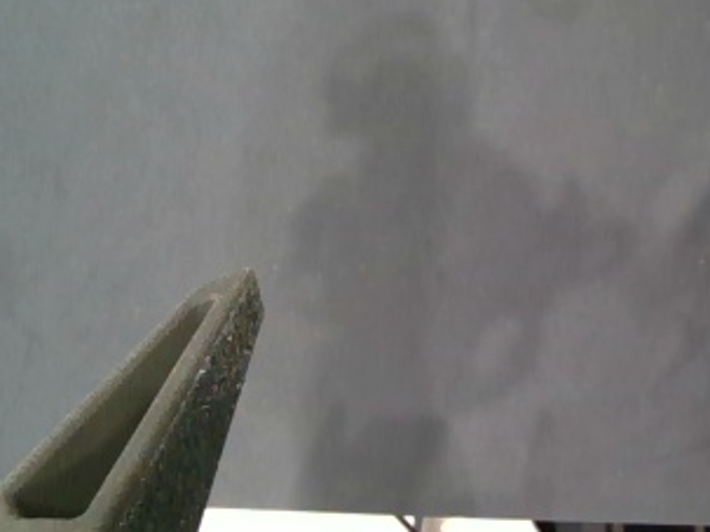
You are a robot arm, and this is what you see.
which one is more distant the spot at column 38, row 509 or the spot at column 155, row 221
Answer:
The more distant is the spot at column 155, row 221.
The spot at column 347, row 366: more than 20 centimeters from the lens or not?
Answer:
yes
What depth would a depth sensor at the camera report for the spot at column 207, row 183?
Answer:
36 centimeters or so.
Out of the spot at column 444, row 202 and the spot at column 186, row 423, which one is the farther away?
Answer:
The spot at column 444, row 202 is further away.
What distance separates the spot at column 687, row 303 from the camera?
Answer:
It's roughly 35 centimeters from the lens.
